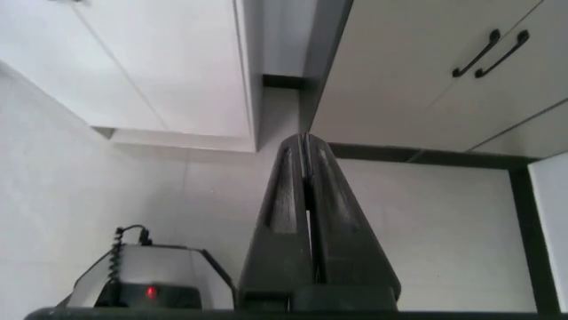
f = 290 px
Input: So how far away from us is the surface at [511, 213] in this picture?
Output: The surface at [511, 213] is at a depth of 117.1 cm.
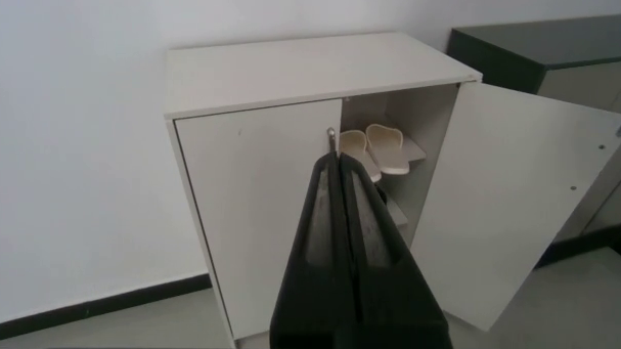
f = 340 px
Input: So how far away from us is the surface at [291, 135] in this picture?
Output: The surface at [291, 135] is at a depth of 55.3 cm.
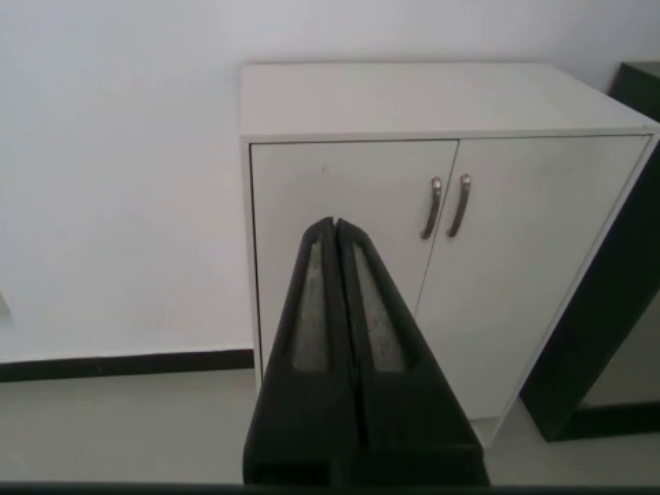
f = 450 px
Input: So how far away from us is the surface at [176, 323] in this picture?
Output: The surface at [176, 323] is at a depth of 112.1 cm.
